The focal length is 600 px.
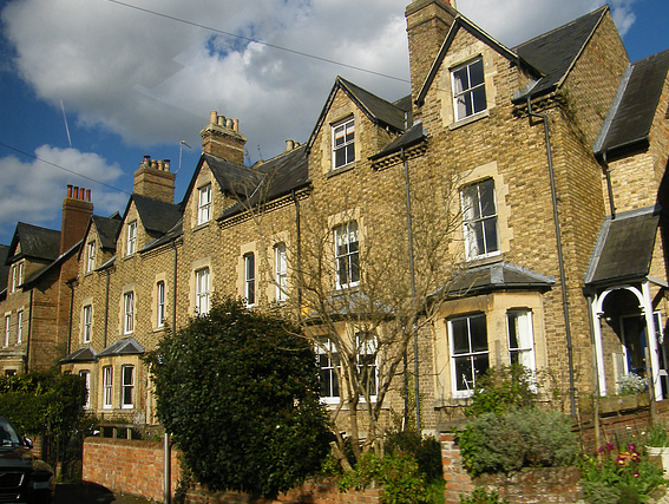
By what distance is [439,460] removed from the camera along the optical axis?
11.6 meters

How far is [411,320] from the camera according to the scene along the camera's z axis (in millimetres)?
10340

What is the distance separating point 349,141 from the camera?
18.3m

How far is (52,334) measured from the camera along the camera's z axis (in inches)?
1302

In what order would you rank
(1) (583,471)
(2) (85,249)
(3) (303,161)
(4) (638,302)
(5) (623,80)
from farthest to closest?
(2) (85,249)
(3) (303,161)
(5) (623,80)
(4) (638,302)
(1) (583,471)

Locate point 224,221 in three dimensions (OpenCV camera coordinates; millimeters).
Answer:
(-4024, -1125, 22191)

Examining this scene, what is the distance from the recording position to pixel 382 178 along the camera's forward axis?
663 inches

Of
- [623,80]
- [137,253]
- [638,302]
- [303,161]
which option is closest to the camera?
[638,302]

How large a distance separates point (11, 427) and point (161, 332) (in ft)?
41.7

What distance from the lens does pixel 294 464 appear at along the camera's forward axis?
10307 mm

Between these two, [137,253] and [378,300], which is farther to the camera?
[137,253]

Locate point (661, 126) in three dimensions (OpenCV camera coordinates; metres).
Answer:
(8.35, -3.19, 15.14)

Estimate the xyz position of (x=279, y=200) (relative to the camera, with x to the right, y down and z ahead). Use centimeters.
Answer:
(-182, -171, 1990)

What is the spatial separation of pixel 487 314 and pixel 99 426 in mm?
15492

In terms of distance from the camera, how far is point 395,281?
11627 millimetres

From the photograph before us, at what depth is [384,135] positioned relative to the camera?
17596 mm

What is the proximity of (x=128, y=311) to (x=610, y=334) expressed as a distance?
2128cm

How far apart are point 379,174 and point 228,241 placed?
7395 mm

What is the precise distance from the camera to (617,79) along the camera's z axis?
16.8 meters

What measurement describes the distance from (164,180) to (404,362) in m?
20.7

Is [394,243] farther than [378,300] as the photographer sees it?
Yes

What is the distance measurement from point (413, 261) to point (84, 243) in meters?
23.0

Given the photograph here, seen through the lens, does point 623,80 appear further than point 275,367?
Yes
